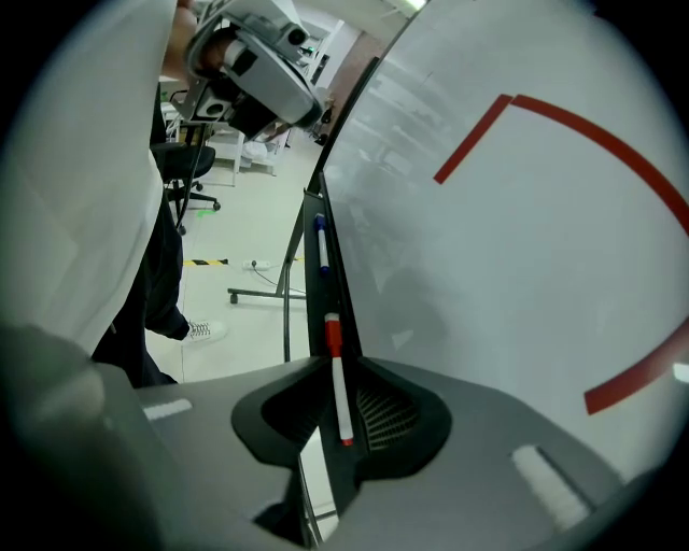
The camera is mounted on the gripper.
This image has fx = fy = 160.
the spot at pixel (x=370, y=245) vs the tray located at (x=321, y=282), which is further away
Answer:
The farther one is the tray located at (x=321, y=282).
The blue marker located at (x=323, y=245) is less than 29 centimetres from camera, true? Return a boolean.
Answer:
true
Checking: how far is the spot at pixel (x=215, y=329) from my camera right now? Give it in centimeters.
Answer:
Roughly 66.0 centimetres from the viewpoint.
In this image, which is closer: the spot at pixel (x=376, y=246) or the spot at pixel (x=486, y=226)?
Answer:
The spot at pixel (x=486, y=226) is closer to the camera.
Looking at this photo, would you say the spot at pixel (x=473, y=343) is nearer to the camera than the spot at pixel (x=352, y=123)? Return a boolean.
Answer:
true
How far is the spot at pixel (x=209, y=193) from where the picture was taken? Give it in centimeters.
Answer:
Roughly 110.6 centimetres.
